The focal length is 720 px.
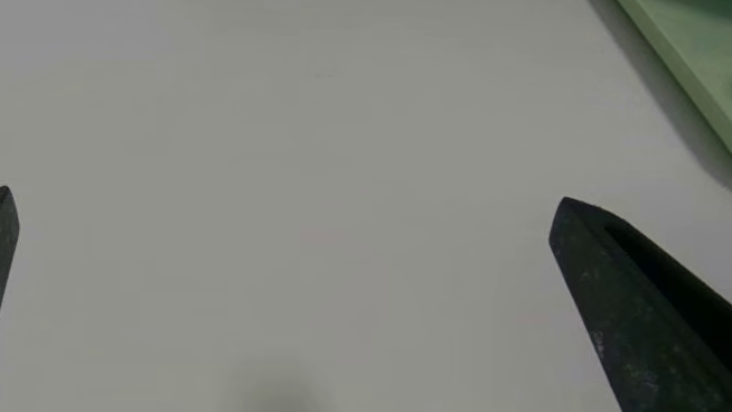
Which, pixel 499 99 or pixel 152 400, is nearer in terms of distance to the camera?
pixel 152 400

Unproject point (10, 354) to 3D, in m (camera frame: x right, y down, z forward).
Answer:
(-0.104, 0.044, 0.196)

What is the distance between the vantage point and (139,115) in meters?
0.287

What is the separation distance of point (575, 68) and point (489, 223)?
0.116 metres

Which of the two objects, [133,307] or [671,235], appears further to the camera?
[671,235]

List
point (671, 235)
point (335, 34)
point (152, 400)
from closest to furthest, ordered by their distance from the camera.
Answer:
1. point (152, 400)
2. point (671, 235)
3. point (335, 34)

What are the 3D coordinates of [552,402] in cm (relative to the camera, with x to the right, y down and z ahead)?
(5.1, 5.5, 21.3)

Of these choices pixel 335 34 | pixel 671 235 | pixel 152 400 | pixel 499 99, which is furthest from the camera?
pixel 335 34

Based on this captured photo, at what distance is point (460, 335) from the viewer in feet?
0.742

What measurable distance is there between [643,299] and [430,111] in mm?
210

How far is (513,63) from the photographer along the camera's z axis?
0.344 meters

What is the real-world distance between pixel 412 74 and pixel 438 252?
10.8 centimetres

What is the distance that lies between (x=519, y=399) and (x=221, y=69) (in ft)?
0.619

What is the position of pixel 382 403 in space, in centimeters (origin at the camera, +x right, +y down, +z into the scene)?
(0.4, 5.5, 20.4)

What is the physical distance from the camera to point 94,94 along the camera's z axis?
0.295 metres

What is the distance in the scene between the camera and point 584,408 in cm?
21.3

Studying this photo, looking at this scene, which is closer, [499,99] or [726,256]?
[726,256]

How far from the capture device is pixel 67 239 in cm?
23.3

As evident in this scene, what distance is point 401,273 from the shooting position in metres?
0.242

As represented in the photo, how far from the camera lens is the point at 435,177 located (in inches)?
11.01

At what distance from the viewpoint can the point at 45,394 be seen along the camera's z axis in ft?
0.620

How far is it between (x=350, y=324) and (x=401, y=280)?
2.5 cm
